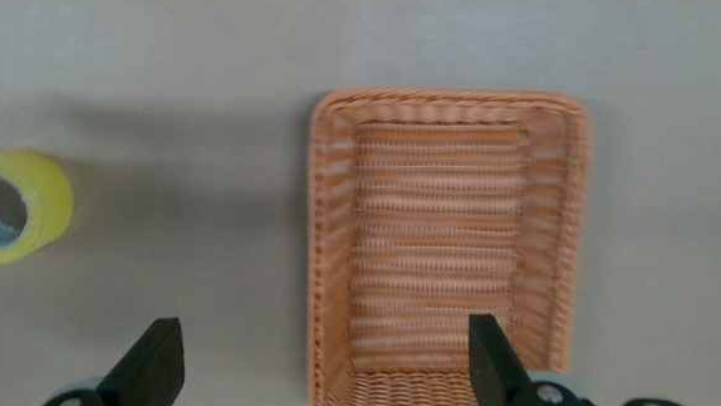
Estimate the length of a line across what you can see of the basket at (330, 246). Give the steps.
Actual size ≈ 24.0 cm
Opposite edges: (310, 261), (576, 267)
Apparent size = √((576 - 310)² + (267 - 261)²) = 266 px
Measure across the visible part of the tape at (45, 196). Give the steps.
Actual size ≈ 10.8 cm
Opposite edges: (13, 150), (13, 260)
Apparent size = 260 - 150 = 110 px
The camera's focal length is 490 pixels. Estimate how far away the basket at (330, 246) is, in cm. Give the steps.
Distance = focal length · actual size / apparent size = 490 · 24.0 / 266 = 44.2 cm
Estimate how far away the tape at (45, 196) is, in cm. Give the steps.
Distance = focal length · actual size / apparent size = 490 · 10.8 / 110 = 48.1 cm
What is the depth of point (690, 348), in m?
0.504
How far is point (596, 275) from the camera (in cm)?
49.4
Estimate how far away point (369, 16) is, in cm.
46.2
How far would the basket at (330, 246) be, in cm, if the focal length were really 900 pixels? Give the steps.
Distance = focal length · actual size / apparent size = 900 · 24.0 / 266 = 81.2 cm
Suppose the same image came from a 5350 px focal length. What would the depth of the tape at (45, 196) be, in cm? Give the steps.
Distance = focal length · actual size / apparent size = 5350 · 10.8 / 110 = 525.3 cm
